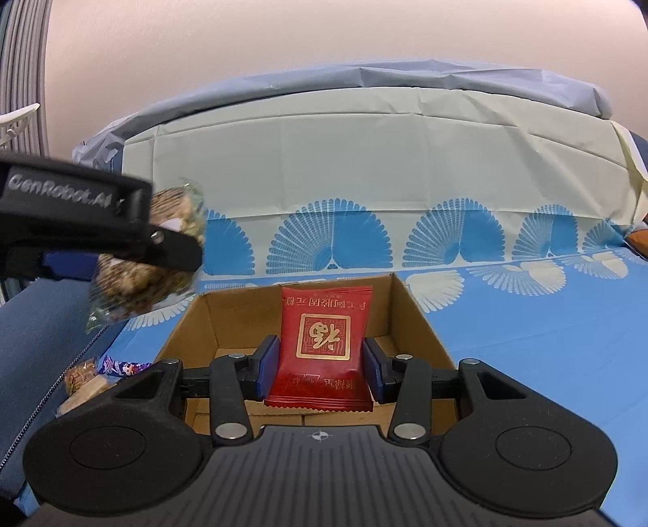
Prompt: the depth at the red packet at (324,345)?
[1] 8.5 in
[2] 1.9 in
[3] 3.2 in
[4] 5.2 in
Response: [4] 5.2 in

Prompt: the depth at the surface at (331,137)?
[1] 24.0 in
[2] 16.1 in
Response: [1] 24.0 in

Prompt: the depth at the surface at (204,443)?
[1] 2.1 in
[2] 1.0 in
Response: [1] 2.1 in

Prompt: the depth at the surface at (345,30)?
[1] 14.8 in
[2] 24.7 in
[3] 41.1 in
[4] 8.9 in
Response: [2] 24.7 in

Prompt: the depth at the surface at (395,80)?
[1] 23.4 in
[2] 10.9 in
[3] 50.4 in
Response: [1] 23.4 in

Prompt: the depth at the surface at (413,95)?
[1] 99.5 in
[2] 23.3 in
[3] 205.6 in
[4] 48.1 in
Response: [2] 23.3 in

